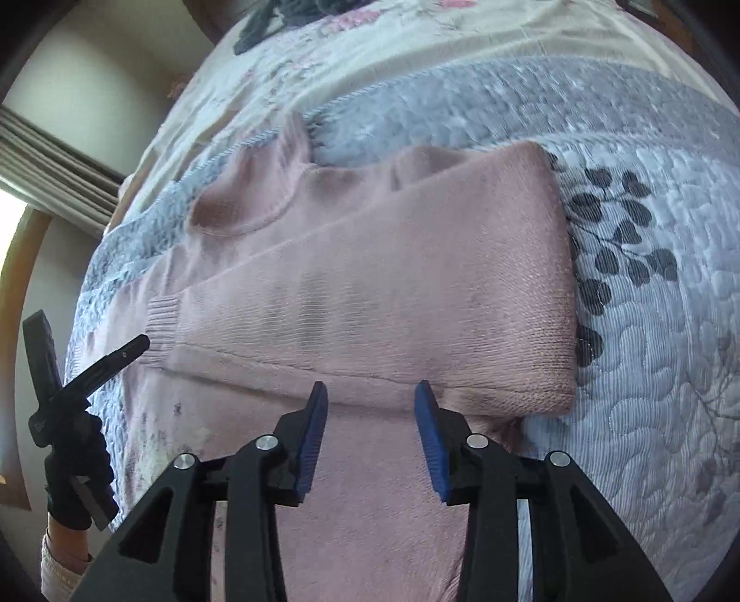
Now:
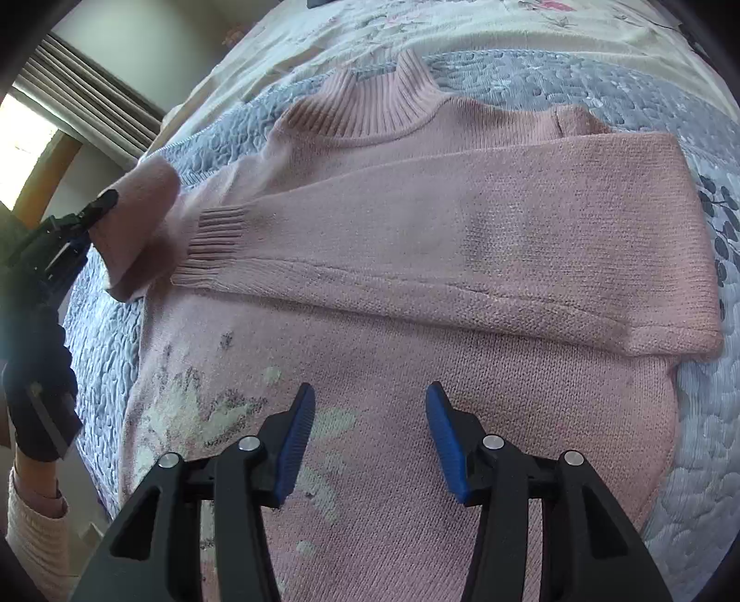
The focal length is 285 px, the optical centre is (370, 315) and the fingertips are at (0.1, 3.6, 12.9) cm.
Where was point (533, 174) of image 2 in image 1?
[361, 245]
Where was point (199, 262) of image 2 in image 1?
[154, 345]
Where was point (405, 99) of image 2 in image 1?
[281, 174]
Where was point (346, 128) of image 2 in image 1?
[238, 214]
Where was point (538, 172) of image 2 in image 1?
[365, 241]
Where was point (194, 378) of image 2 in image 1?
[162, 438]
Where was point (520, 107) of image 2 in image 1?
[377, 155]
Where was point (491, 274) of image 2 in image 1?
[319, 353]
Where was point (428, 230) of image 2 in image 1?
[281, 317]
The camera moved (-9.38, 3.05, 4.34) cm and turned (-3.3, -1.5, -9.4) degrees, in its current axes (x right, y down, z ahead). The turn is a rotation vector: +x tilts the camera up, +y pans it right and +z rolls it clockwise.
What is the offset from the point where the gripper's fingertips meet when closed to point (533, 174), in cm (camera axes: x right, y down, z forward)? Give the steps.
Same point in image 1: (361, 245)
Lens distortion: too large to triangulate
Depth by eye ≈ 13.9 cm
Right of the camera ≈ 10.1 cm
Down from the camera ≈ -8.8 cm
Offset = (right, down, depth) − fingertips = (10.1, -8.8, 13.9) − (0.1, 3.6, 12.9) = (10.0, -12.4, 1.0) cm
Would the fingertips close on that exact spot? no
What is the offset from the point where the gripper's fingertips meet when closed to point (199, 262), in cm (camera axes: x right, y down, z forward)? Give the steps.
Same point in image 1: (154, 345)
Lens distortion: too large to triangulate
Depth by eye ≈ 24.3 cm
Right of the camera ≈ -17.0 cm
Down from the camera ≈ -5.3 cm
Offset = (right, down, depth) − fingertips = (-17.0, -5.3, 24.3) − (0.1, 3.6, 12.9) = (-17.1, -8.9, 11.4) cm
Would the fingertips close on that exact spot? no
